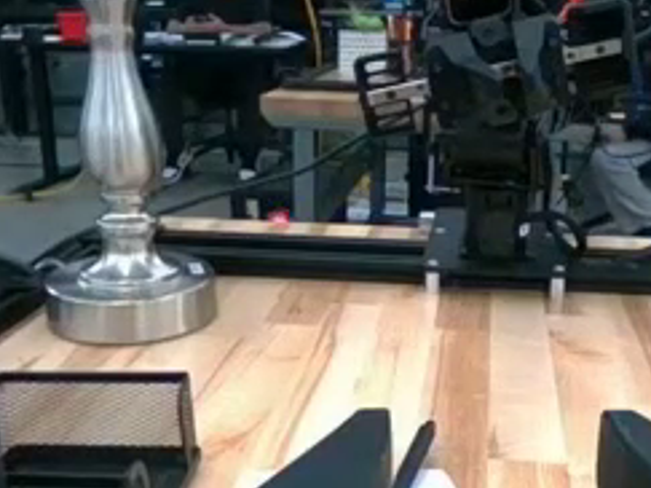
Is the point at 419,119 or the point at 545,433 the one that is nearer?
the point at 545,433

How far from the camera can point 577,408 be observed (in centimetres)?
53.2

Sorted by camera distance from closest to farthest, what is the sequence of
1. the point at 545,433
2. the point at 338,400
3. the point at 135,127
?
the point at 545,433
the point at 338,400
the point at 135,127

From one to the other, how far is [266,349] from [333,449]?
557mm

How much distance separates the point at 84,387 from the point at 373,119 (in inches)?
10.16

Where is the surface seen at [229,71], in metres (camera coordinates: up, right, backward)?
(0.736, -0.401, -3.855)

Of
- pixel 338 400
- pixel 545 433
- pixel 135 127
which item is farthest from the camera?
pixel 135 127

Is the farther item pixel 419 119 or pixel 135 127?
pixel 135 127

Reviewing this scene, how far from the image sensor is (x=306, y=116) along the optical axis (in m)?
2.366

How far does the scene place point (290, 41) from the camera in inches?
137.38

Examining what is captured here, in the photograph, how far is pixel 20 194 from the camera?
5.055m

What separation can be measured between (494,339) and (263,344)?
0.175 meters

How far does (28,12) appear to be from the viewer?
197.96 inches

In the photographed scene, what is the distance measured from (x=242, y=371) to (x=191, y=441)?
13.5 cm

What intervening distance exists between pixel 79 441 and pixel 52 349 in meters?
0.186

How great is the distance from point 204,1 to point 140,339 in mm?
3290

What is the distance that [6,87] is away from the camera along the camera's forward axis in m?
5.402

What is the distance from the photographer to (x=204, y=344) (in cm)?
65.9

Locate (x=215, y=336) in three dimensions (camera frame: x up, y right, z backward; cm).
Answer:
(-7.1, -8.2, -67.1)

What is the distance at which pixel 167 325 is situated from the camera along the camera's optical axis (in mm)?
672

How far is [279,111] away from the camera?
7.800 feet

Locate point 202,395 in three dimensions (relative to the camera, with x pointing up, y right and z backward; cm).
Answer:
(-9.9, -7.9, -57.1)
